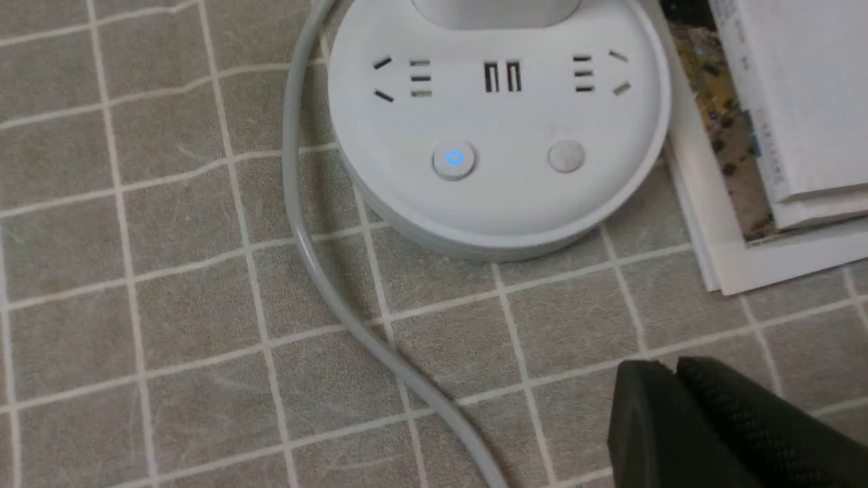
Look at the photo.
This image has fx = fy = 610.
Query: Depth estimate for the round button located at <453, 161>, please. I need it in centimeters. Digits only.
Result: 22.2
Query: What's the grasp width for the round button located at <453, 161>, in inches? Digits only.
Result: 0.6
